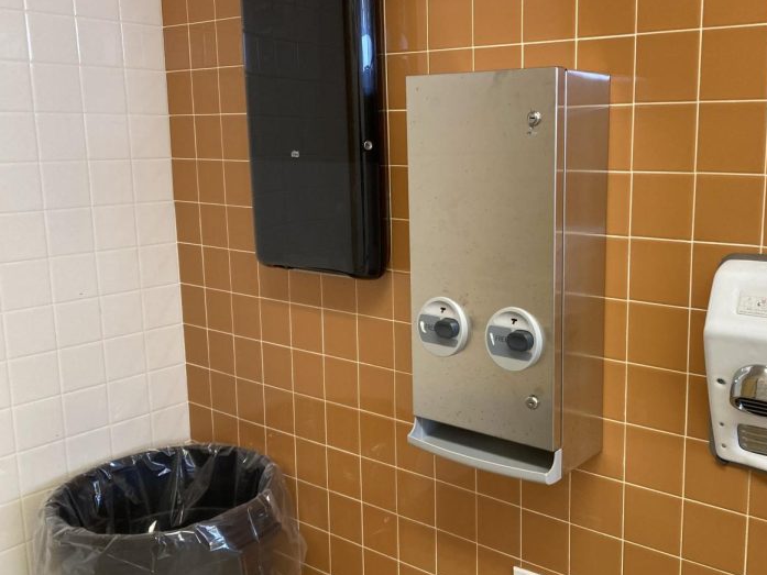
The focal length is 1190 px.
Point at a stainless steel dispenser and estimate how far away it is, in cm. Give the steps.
Pixel: (508, 266)
Edge pixels: (508, 72), (508, 474)
Apparent span = 474 - 72 = 402 px
Physical span ≈ 64.9 cm
Distance from the camera = focal length · physical span / apparent span = 1190 · 64.9 / 402 = 192.1 cm
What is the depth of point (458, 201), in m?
1.941
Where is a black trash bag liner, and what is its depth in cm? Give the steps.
Pixel: (168, 539)
Edge pixels: (36, 559), (294, 519)
Apparent span = √((294 - 36)² + (559 - 519)²) = 261 px
Physical span ≈ 49.4 cm
Distance from the camera = focal length · physical span / apparent span = 1190 · 49.4 / 261 = 225.2 cm
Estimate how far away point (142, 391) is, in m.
2.660
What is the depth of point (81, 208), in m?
2.496
